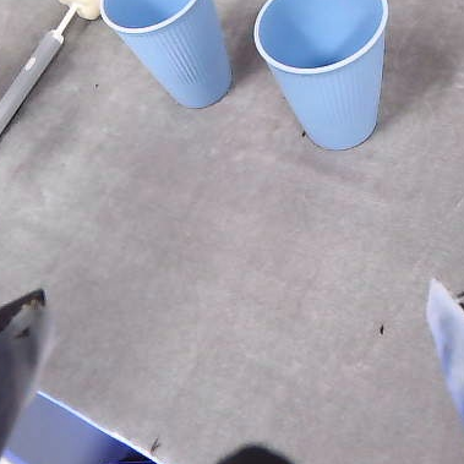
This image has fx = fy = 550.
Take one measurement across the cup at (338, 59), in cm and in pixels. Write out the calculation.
True size ~ 7.7 cm
Endpoints: (259, 52), (382, 64)
Size in the image = sqrt((382 - 259)**2 + (64 - 52)**2) = 124 px
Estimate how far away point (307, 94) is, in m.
0.35
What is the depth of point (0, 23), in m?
0.61
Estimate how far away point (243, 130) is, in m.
0.45
